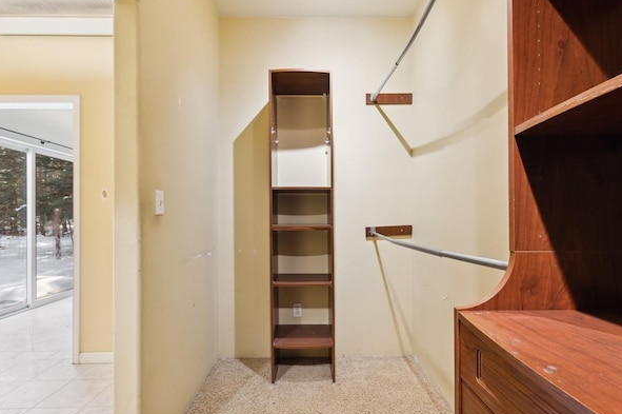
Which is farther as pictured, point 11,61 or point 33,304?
point 33,304

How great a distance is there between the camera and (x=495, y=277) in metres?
1.21

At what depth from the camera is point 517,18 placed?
0.64 metres

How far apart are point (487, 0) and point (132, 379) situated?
2235mm

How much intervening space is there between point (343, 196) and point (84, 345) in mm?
2421

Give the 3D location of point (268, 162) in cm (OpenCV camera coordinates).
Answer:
(-31, -32, 208)

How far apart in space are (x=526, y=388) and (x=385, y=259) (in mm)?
1773

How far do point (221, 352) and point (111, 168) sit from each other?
5.86 feet

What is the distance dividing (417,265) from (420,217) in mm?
361

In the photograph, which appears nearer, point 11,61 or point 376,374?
point 376,374

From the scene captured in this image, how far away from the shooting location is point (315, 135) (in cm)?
223

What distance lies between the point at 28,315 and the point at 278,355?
3.41 metres

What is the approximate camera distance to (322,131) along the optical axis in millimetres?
2235

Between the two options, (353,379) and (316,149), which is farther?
(316,149)

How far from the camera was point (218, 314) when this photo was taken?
219 cm

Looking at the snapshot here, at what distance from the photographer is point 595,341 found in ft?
1.65

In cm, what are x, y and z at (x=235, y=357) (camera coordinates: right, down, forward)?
(-59, 118, 218)

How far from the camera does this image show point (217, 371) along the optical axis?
200 cm

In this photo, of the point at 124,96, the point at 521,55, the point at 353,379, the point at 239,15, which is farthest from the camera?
the point at 239,15

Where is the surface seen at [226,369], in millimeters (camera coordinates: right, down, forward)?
(-614, 1182, 2030)

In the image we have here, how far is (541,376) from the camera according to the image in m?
0.42

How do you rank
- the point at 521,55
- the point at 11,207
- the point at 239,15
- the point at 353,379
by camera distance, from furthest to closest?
the point at 11,207 → the point at 239,15 → the point at 353,379 → the point at 521,55

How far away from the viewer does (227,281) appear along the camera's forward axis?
2210 mm
